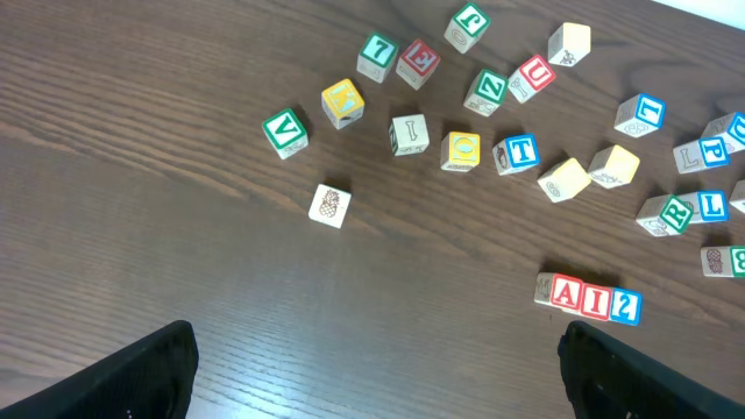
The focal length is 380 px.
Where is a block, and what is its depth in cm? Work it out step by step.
Pixel: (640, 115)
Endpoints: (632, 136), (648, 95)
Apparent span = √((648 - 632)² + (136 - 95)²) = 44 px
Real span ≈ 4.3 cm
Depth = focal length · real span / apparent span = 380 · 4.3 / 44 = 37.1 cm
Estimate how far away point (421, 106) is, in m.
0.389
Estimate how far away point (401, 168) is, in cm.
37.7
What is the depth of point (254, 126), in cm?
36.7
